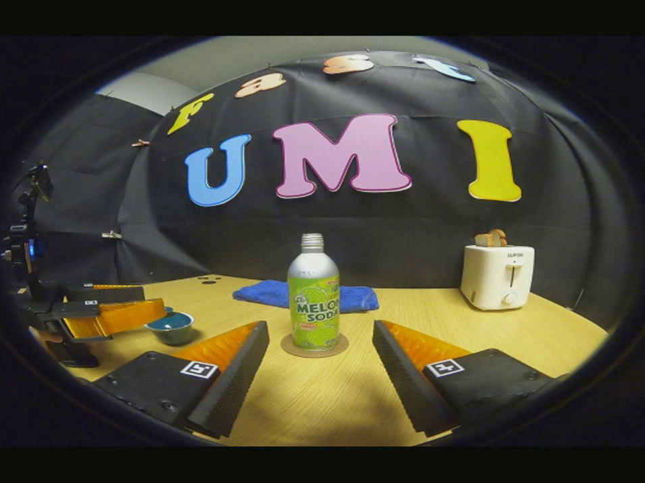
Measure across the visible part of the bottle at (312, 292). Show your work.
Real size ~ 6.4 cm
Edges: (289, 292), (338, 292)
Size in pixels = 338 - 289 = 49 px
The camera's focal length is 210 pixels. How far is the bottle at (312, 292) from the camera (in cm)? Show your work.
Distance from the camera = focal length * real size / size in pixels = 210 * 6.4 / 49 = 27.4 cm
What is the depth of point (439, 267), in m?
0.529
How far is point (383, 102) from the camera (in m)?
0.485
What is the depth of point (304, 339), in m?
0.269
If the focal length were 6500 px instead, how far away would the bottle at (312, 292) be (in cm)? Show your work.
Distance from the camera = focal length * real size / size in pixels = 6500 * 6.4 / 49 = 849.0 cm
